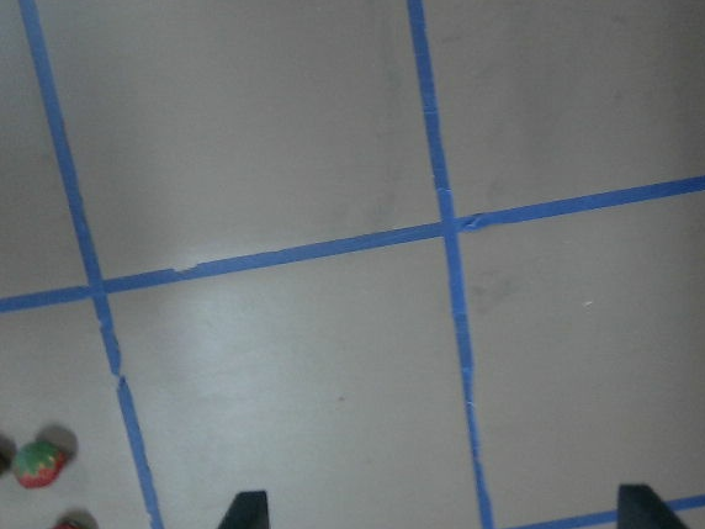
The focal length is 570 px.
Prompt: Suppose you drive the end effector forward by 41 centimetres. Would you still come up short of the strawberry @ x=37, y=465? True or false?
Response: false

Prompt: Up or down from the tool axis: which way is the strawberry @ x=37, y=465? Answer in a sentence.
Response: To aim directly at the strawberry @ x=37, y=465, the end effector must shift, in its own frame, down.

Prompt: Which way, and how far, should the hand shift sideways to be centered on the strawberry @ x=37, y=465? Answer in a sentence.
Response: Measured left/right from the fingertips, the strawberry @ x=37, y=465 sits 26.1 centimetres to the left.

